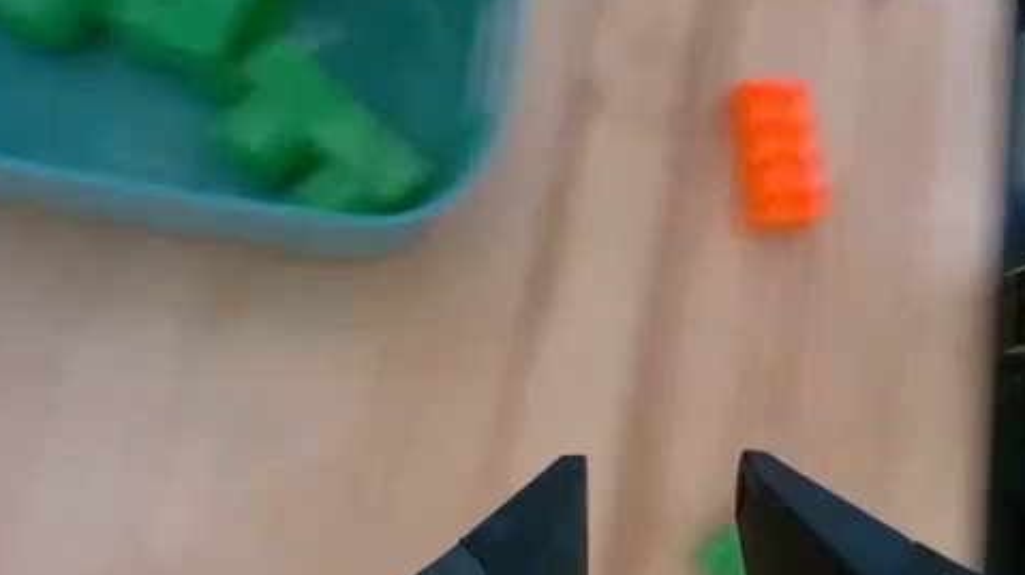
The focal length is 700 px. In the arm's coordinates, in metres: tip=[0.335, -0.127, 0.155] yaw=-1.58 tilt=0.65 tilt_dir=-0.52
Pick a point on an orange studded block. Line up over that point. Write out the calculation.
Orange studded block: at (779, 167)
Where the gripper would land: (480, 503)
Error right in the picture ~ 0.122 m
Error up in the picture ~ 0.144 m
Picture right, in the arm's axes = (cos(yaw), sin(yaw)) = (cos(-1.58), sin(-1.58)) = (-0.009, -1.000)
Picture up, in the arm's axes = (-sin(yaw), cos(yaw)) = (1.000, -0.009)
Move = error right * picture right + error up * picture up = 0.122 * (-0.009, -1.000) + 0.144 * (1.000, -0.009) = (0.143, -0.123) m
Target = tip + move = (0.335, -0.127) + (0.143, -0.123) = (0.478, -0.250) m
Length of the move = sqrt(0.143**2 + (-0.123)**2) = 0.189 m
Lined up before moving (within 0.02 m)? 0.189 >= 0.02, so no
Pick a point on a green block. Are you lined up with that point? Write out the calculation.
Green block: at (717, 556)
Where the gripper would land: (480, 503)
Error right in the picture ~ 0.094 m
Error up in the picture ~ -0.020 m
Picture right, in the arm's axes = (cos(yaw), sin(yaw)) = (cos(-1.58), sin(-1.58)) = (-0.009, -1.000)
Picture up, in the arm's axes = (-sin(yaw), cos(yaw)) = (1.000, -0.009)
Move = error right * picture right + error up * picture up = 0.094 * (-0.009, -1.000) + (-0.020) * (1.000, -0.009) = (-0.021, -0.094) m
Target = tip + move = (0.335, -0.127) + (-0.021, -0.094) = (0.314, -0.221) m
Length of the move = sqrt((-0.021)**2 + (-0.094)**2) = 0.096 m
Lined up (within 0.02 m)? 0.096 >= 0.02, so no
